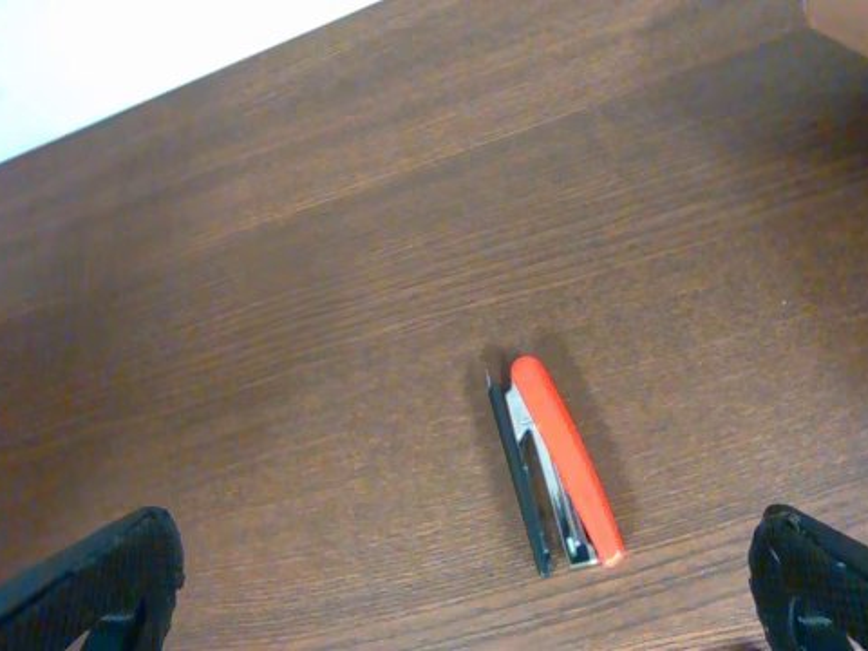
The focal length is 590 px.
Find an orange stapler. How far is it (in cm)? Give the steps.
Position in the image: (539, 436)
Opposite edges: (524, 356), (582, 567)
Span in the image = √((582 − 524)² + (567 − 356)²) = 219 px
True span ≈ 10.0 cm
Depth = focal length × true span / span in the image = 590 × 10.0 / 219 = 26.9 cm
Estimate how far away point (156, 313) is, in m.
0.389
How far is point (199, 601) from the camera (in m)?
0.323
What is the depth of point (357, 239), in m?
0.364
